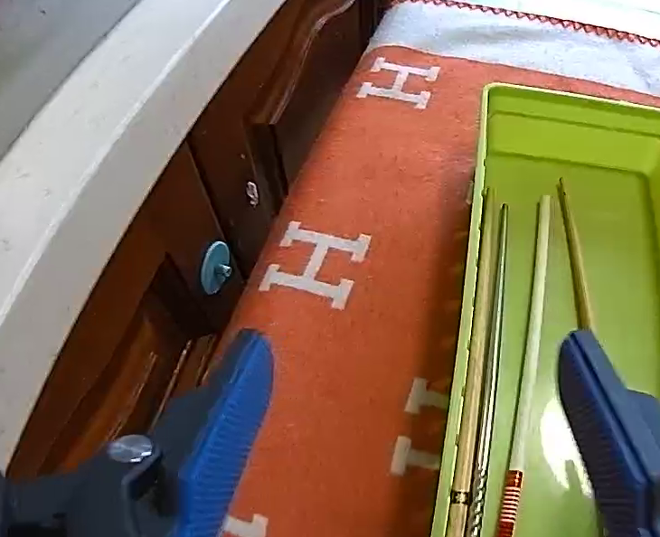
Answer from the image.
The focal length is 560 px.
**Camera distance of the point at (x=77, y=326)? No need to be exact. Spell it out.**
Twenty-four centimetres

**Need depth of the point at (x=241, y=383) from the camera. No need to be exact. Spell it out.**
Ten centimetres

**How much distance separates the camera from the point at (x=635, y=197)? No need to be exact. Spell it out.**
Twenty-eight centimetres

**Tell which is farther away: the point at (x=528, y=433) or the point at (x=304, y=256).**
The point at (x=304, y=256)

